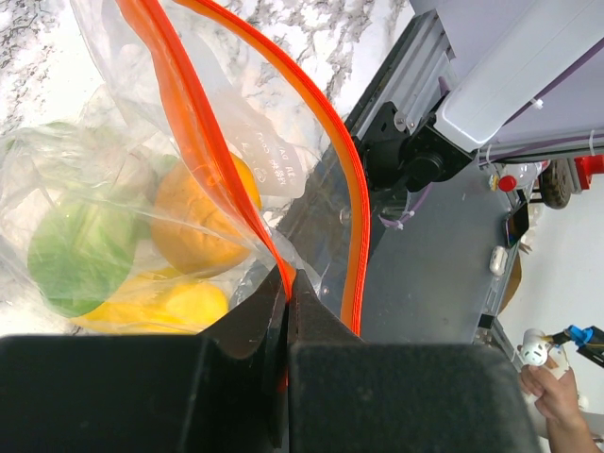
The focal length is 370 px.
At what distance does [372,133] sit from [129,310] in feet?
1.22

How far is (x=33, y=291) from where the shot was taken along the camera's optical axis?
0.26m

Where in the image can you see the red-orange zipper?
(200, 156)

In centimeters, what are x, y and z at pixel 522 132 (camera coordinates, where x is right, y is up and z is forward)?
(40.9, 18.5, 68.8)

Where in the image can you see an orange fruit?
(193, 222)

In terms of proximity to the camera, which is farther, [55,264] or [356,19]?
[356,19]

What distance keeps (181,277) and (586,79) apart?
0.66 meters

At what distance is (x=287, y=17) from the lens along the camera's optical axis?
406mm

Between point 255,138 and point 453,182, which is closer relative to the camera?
point 255,138

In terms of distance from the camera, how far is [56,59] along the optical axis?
265 mm

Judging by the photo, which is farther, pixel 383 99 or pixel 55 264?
pixel 383 99

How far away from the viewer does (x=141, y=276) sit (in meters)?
0.25

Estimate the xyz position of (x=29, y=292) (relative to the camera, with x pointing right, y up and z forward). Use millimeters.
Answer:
(-194, -43, 258)

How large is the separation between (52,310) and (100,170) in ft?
0.35

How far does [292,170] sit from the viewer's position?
39.6cm

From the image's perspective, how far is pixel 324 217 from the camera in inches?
17.40

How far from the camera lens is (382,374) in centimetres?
3.1

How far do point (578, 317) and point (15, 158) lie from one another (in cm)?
261.5

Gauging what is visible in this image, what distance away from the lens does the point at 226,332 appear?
0.08 meters
